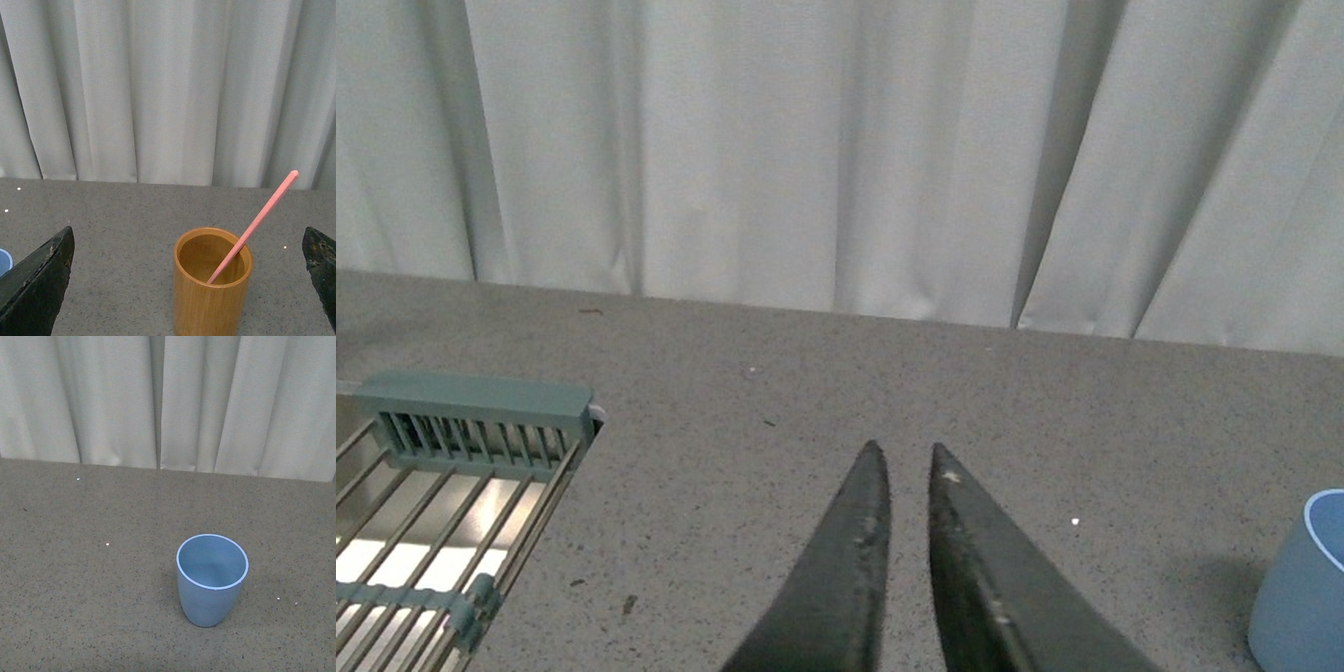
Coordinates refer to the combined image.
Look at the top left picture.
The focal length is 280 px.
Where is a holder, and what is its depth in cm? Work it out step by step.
Location: (213, 308)
Opposite edges: (174, 281), (248, 281)
Apparent size = 248 − 174 = 74 px
Actual size ≈ 7.5 cm
Depth = focal length × actual size / apparent size = 280 × 7.5 / 74 = 28.4 cm
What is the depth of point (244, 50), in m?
0.51
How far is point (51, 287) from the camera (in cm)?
8.3
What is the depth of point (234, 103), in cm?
56.9
